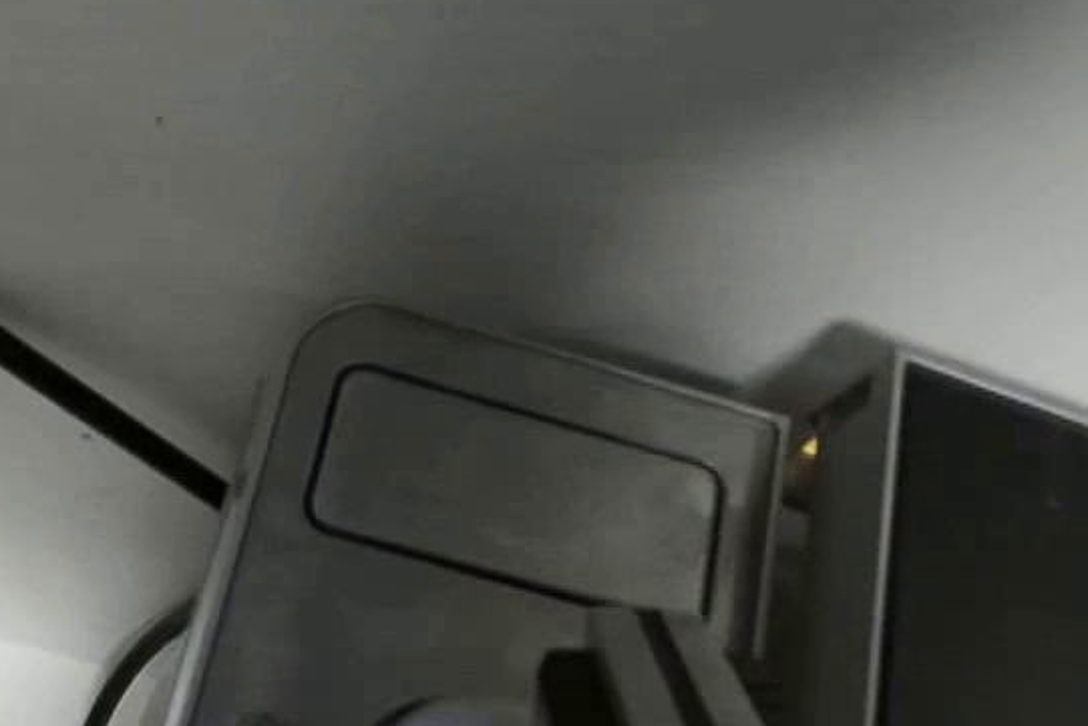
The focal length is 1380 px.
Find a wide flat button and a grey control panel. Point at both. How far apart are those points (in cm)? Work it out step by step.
Wide flat button: at (517, 485), depth ~ 20.2 cm
Grey control panel: at (397, 618), depth ~ 19.0 cm
Offset in the image plane ~ 2.6 cm
Depth offset = 20.2 - 19.0 = 1.2 cm
Total distance = sqrt(offset in the image plane**2 + depth offset**2) = sqrt(2.6**2 + 1.2**2) = 2.9 cm
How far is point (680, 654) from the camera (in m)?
0.155
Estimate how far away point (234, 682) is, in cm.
18.2
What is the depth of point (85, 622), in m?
0.446
